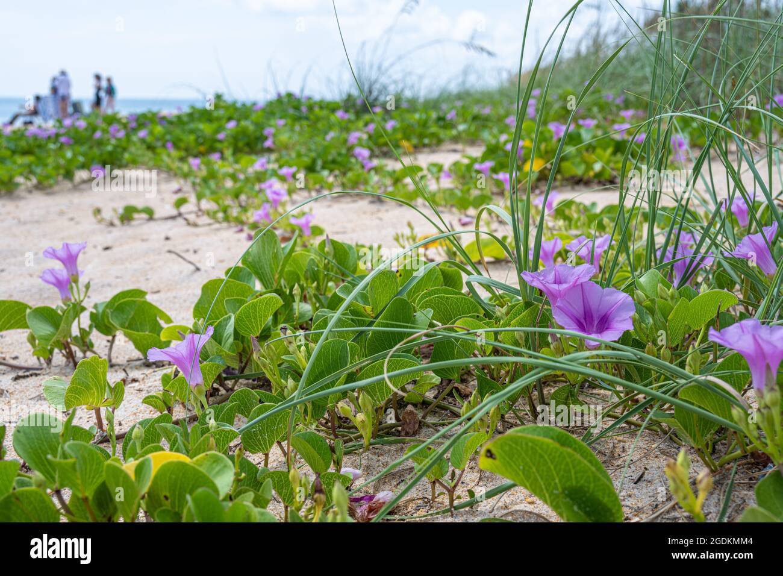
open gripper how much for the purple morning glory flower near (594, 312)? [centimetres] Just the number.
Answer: 5.7
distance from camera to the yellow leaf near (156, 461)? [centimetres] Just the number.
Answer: 69.7
